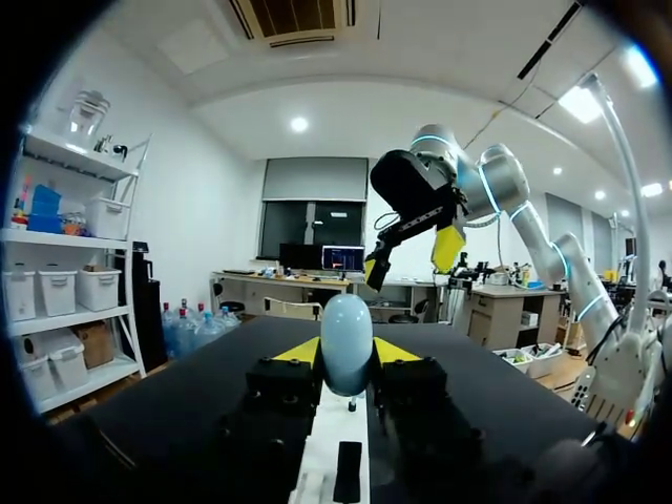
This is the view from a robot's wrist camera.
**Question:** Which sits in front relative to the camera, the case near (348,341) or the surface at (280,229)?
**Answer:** case near (348,341)

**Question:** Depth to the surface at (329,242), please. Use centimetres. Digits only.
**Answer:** 313

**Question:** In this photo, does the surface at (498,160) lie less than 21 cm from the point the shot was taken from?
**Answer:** no

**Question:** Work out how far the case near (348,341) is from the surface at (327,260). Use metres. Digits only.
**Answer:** 2.70

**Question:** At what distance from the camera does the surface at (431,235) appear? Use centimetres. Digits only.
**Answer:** 295

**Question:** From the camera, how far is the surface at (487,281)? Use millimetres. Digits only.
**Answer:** 2271

